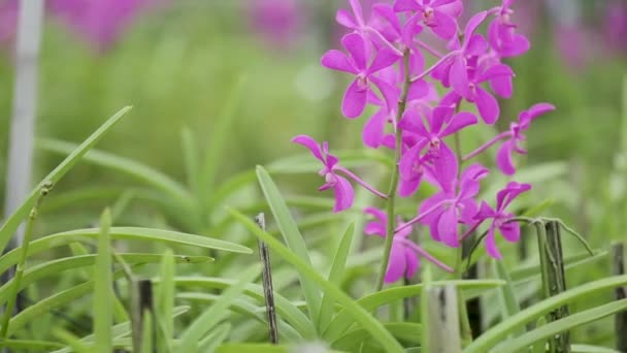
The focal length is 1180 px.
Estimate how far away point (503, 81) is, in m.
0.886
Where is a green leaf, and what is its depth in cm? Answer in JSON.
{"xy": [395, 296], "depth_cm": 84.7}
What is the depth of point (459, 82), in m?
0.834
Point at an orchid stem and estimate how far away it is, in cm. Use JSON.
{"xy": [395, 178], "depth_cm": 85.3}
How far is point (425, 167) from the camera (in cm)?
87.0
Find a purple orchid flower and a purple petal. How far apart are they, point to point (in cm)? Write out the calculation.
Purple orchid flower: at (432, 145), depth ≈ 84.3 cm
Purple petal: at (446, 167), depth ≈ 85.2 cm
Offset in the image plane ≈ 1.9 cm
Depth offset = 85.2 − 84.3 = 0.9 cm
Straight-line distance = √(offset in the image plane² + depth offset²) = √(1.9² + 0.9²) = 2.1 cm
